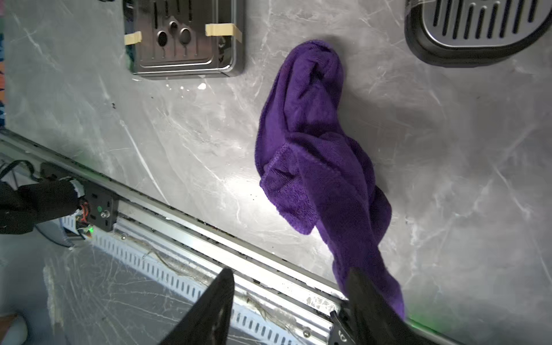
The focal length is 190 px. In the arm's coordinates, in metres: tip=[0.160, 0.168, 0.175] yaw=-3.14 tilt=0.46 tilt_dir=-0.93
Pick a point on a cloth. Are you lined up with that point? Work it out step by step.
Cloth: pixel (308, 134)
Spot straight below the gripper: (322, 197)
Error right in the picture ≈ -0.010 m
Error up in the picture ≈ 0.072 m
Picture right, in the arm's axes = (cos(yaw), sin(yaw)) = (cos(-3.14), sin(-3.14)) = (-1.000, -0.002)
Picture up, in the arm's axes = (-sin(yaw), cos(yaw)) = (0.002, -1.000)
Move = error right × picture right + error up × picture up = -0.010 × (-1.000, -0.002) + 0.072 × (0.002, -1.000) = (0.010, -0.072) m
New position = tip + move = (0.160, 0.168) + (0.010, -0.072) = (0.170, 0.096) m
Distance to move = √(0.010² + (-0.072)²) = 0.073 m
Lined up (within 0.02 m)? 0.073 ≥ 0.02, so no
